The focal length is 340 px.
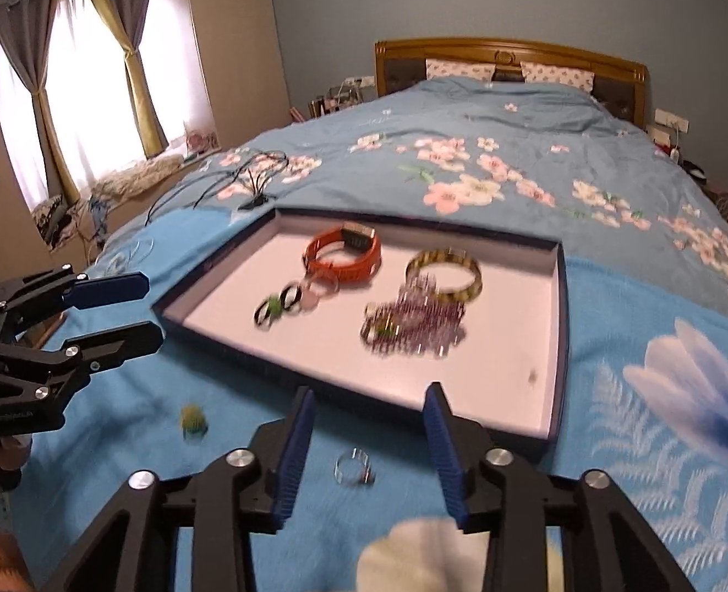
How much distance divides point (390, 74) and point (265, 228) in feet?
7.277

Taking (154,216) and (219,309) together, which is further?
(154,216)

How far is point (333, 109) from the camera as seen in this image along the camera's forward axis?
89.60 inches

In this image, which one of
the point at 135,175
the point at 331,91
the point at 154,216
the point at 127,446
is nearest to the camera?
the point at 127,446

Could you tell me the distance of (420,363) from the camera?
20.9 centimetres

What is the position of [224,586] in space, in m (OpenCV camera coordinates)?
(-0.023, 0.048, 0.037)

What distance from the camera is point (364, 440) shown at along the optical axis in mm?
173

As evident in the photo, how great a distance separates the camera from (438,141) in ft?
2.476

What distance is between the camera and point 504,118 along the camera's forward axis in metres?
1.106

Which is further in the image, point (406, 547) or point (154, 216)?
point (154, 216)

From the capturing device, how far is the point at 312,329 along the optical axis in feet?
0.805

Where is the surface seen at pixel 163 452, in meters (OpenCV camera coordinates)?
(-0.129, 0.099, 0.172)

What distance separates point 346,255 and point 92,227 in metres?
2.054

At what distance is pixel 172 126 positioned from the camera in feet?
7.034

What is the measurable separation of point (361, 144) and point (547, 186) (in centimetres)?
50.3

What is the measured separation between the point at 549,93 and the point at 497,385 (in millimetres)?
1836

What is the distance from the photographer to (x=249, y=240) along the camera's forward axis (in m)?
0.341

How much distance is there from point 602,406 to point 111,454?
12.84 inches

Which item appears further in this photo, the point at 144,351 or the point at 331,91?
the point at 331,91

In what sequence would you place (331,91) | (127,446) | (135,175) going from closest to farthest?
(127,446)
(135,175)
(331,91)

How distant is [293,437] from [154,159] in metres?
2.582

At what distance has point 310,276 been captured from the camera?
0.977 feet

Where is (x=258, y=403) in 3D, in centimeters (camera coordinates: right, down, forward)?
(-6.7, 6.8, 19.9)
